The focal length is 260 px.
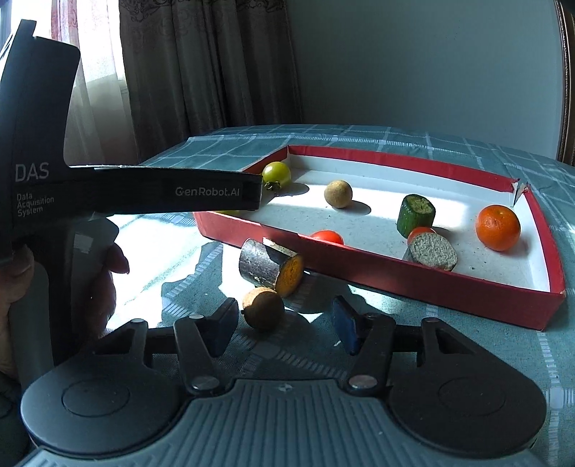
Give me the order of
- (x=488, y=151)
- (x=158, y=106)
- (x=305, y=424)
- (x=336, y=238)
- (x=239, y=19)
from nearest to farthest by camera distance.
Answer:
(x=305, y=424) → (x=336, y=238) → (x=488, y=151) → (x=158, y=106) → (x=239, y=19)

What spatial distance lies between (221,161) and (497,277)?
0.435 metres

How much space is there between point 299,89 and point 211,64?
53.6cm

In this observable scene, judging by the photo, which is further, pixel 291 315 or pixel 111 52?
pixel 111 52

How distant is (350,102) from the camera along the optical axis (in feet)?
3.675

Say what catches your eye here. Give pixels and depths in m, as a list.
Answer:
- brown ball [263,308]: 0.151 m
- red box [395,158]: 0.300 m
- tan ball [338,194]: 0.257 m
- orange-faced dark cylinder [271,266]: 0.168 m

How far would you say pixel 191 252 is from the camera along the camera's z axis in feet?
0.795

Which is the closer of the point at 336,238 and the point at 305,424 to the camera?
the point at 305,424

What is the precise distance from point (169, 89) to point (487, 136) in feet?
4.050

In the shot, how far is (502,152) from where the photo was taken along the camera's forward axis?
408 mm

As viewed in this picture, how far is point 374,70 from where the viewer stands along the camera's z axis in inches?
37.71

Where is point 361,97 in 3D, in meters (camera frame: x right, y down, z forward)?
(0.354, -0.647, 1.074)

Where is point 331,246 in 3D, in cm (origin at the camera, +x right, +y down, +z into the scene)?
(3.1, 0.4, 17.5)

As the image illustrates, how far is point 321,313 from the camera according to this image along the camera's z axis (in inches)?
6.67

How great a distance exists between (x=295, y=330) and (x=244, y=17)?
1.322 m

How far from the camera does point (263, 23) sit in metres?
0.959

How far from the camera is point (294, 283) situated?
0.179 meters

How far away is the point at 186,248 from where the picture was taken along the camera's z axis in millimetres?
248
